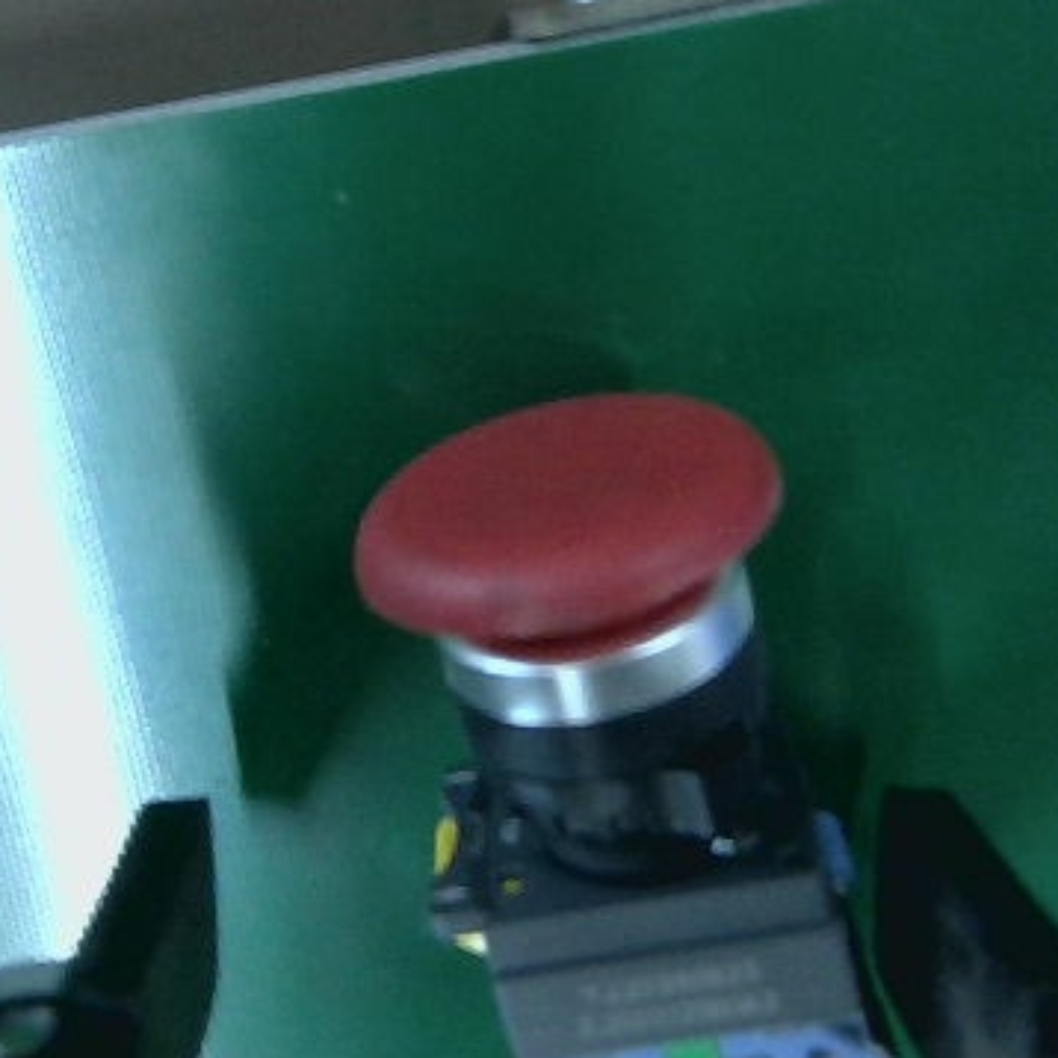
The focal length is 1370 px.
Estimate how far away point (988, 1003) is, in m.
0.11
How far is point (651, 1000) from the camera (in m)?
0.13
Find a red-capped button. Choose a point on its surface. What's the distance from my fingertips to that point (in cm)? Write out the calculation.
Where the fingertips would meet: at (541, 849), depth ~ 16.0 cm
Red-capped button: at (548, 533), depth ~ 12.5 cm
Ahead = object depth - fingertip depth = 12.5 - 16.0 = -3.5 cm
Right of the fingertips ~ -0.2 cm
Down from the fingertips ~ -4.1 cm
Total distance = sqrt(ahead**2 + right**2 + down**2) = sqrt((-3.5)**2 + (-0.2)**2 + (-4.1)**2) = 5.4 cm
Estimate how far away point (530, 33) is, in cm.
13.6
